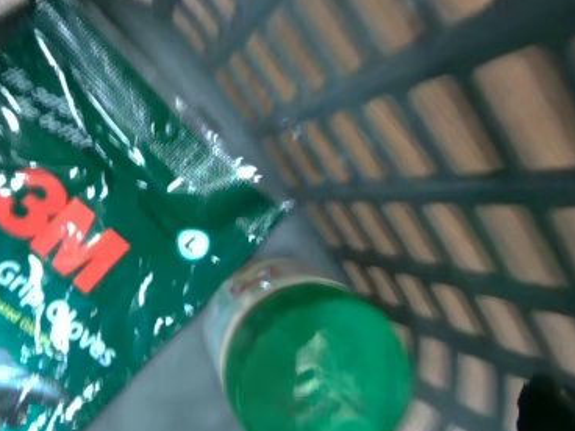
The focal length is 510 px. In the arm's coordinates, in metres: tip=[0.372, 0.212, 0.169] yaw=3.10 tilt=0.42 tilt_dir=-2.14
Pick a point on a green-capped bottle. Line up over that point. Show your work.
Green-capped bottle: pixel (305, 342)
Spot straight below the gripper: (188, 267)
Offset right in the image ≈ 0.031 m
Offset up in the image ≈ -0.012 m
Image right, in the arm's axes = (cos(yaw), sin(yaw)) = (cos(3.10), sin(3.10)) = (-0.999, 0.042)
Image up, in the arm's axes = (-sin(yaw), cos(yaw)) = (-0.042, -0.999)
Move = offset right * image right + offset up * image up = 0.031 * (-0.999, 0.042) + (-0.012) * (-0.042, -0.999) = (-0.030, 0.013) m
New position = tip + move = (0.372, 0.212) + (-0.030, 0.013) = (0.342, 0.225) m
Distance to move = sqrt((-0.030)^2 + 0.013^2) = 0.033 m
Lined up before the move (within 0.02 m)? 0.033 >= 0.02, so no
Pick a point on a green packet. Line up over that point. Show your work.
Green packet: pixel (44, 239)
Spot straight below the gripper: (188, 267)
Offset right in the image ≈ -0.063 m
Offset up in the image ≈ 0.014 m
Image right, in the arm's axes = (cos(yaw), sin(yaw)) = (cos(3.10), sin(3.10)) = (-0.999, 0.042)
Image up, in the arm's axes = (-sin(yaw), cos(yaw)) = (-0.042, -0.999)
Move = offset right * image right + offset up * image up = -0.063 * (-0.999, 0.042) + 0.014 * (-0.042, -0.999) = (0.062, -0.017) m
New position = tip + move = (0.372, 0.212) + (0.062, -0.017) = (0.434, 0.195) m
Distance to move = sqrt(0.062^2 + (-0.017)^2) = 0.064 m
Lined up before the move (within 0.02 m)? 0.064 >= 0.02, so no
